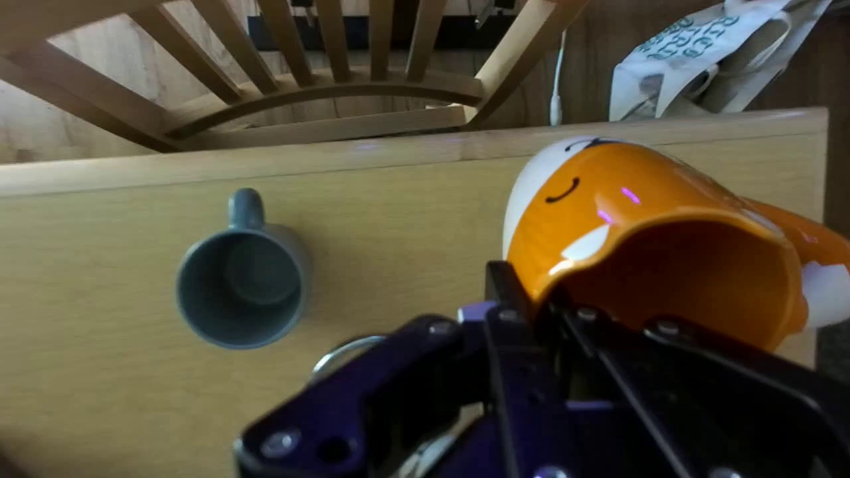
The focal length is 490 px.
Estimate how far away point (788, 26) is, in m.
1.04
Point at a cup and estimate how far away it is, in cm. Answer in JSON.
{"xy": [243, 276], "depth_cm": 43.3}
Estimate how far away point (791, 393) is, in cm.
9.7
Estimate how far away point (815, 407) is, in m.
0.09
